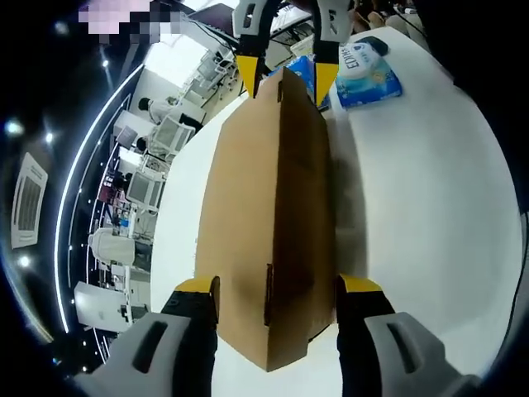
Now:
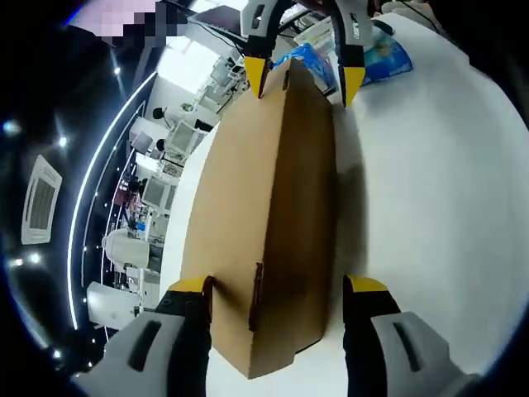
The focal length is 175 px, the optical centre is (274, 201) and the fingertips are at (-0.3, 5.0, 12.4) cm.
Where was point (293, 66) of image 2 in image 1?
[285, 77]
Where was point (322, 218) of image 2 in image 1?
[323, 222]
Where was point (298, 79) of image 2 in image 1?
[292, 92]
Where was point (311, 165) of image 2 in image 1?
[310, 172]
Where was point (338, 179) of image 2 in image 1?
[335, 185]
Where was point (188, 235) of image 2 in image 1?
[200, 238]
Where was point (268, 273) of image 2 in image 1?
[277, 272]
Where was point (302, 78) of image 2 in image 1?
[296, 91]
